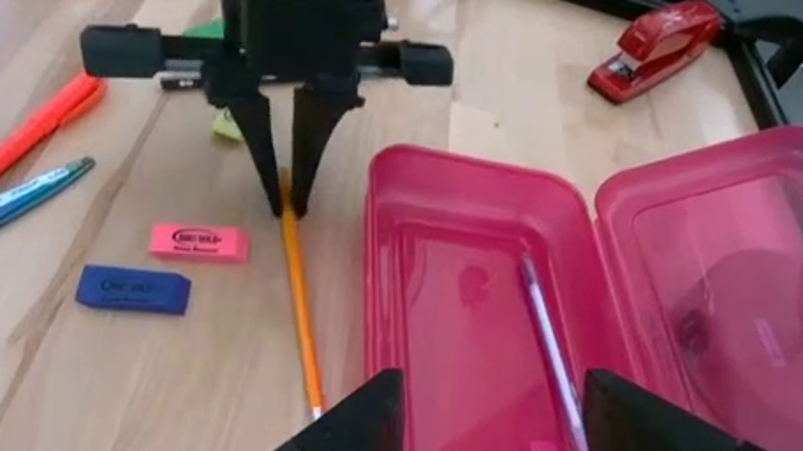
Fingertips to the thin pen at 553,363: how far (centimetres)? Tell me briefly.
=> 21.9 cm, roughly.
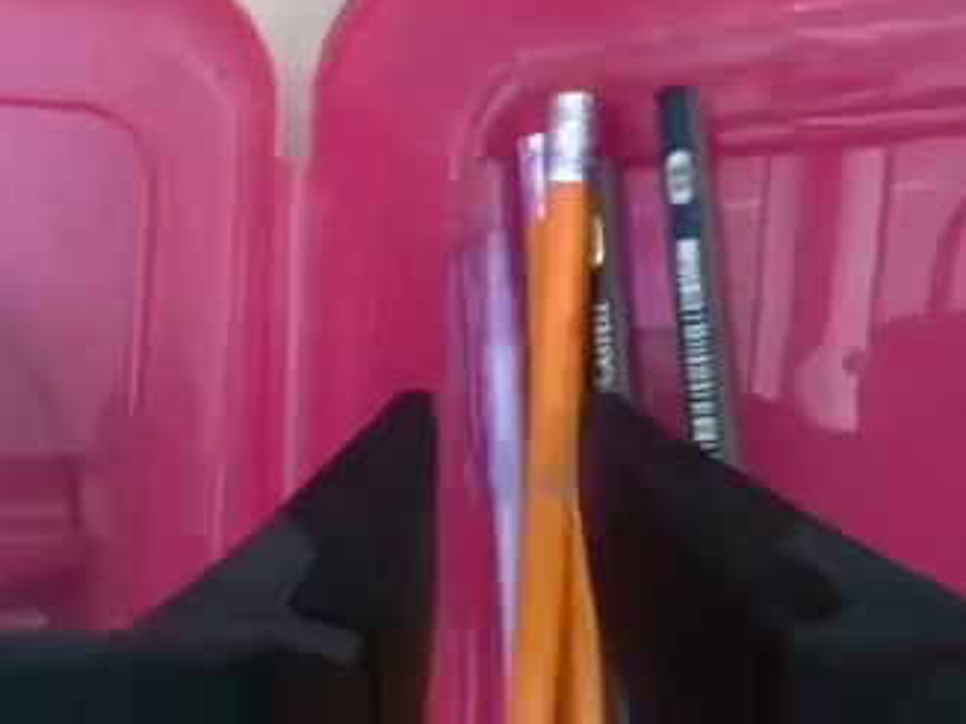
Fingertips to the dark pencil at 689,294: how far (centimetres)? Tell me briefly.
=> 4.4 cm, roughly.
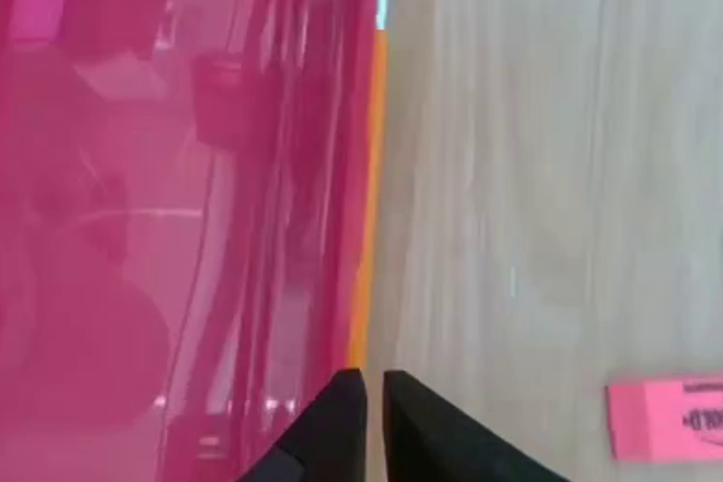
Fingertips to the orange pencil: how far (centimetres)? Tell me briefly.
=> 6.6 cm, roughly.
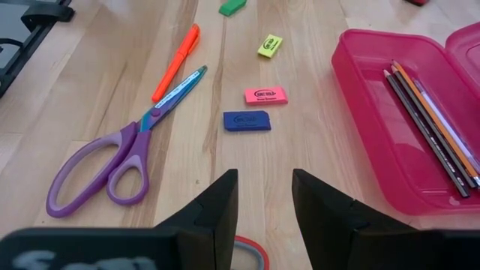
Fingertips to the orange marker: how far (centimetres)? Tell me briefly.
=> 23.3 cm, roughly.
